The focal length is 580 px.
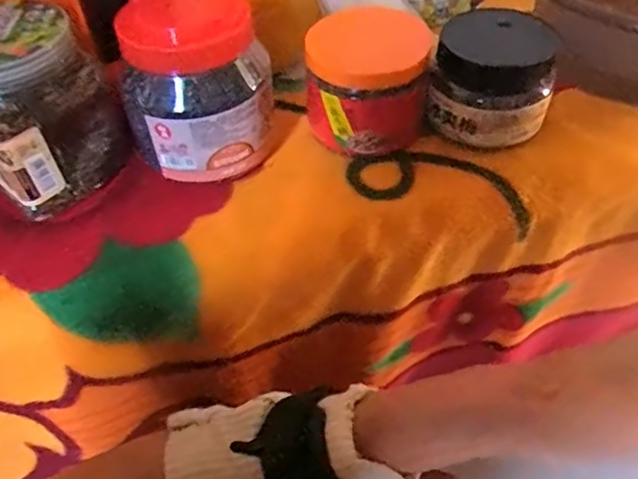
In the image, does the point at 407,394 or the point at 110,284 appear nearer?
the point at 407,394

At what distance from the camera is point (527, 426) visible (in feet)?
0.77

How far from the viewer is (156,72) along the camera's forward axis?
1.341ft

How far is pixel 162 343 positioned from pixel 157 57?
0.21 m

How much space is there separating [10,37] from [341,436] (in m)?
0.34

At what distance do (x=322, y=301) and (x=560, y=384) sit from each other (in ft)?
0.89

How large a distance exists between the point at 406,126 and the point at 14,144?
0.30 metres

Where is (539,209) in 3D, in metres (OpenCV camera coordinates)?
(0.179, -0.024, 0.485)

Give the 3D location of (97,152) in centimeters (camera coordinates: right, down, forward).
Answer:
(-18.1, -7.1, 47.4)

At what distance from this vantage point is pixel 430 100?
482 millimetres

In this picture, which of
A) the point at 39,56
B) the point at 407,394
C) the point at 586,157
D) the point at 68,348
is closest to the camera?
the point at 407,394

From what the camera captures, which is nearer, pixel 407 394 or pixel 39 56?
pixel 407 394

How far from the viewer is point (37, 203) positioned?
17.41 inches

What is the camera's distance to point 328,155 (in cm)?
49.7

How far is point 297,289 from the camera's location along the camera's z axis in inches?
18.37

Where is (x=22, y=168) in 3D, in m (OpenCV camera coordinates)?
(-0.216, -0.051, 0.419)

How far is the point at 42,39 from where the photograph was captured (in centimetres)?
39.5

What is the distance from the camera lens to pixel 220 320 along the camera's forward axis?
1.512ft

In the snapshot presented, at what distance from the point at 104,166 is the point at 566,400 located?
0.39 metres

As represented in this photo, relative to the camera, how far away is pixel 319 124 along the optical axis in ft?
1.68

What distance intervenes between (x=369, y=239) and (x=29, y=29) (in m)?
0.29

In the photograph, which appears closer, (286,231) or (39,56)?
(39,56)

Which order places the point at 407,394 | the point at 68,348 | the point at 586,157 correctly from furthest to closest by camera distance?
the point at 586,157, the point at 68,348, the point at 407,394
